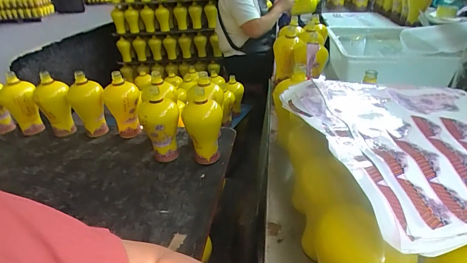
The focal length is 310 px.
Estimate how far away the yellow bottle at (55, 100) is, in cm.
98.6
